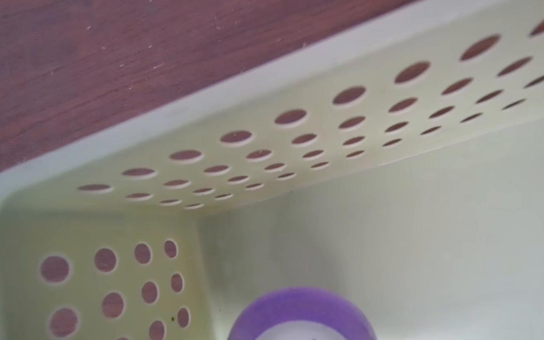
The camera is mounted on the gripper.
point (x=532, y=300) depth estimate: 101 mm
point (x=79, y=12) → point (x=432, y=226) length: 246 mm
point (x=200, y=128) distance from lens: 69 mm
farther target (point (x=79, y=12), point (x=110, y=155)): point (x=79, y=12)
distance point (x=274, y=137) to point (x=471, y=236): 99 mm
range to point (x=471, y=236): 111 mm
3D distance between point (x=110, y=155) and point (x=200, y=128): 22 mm
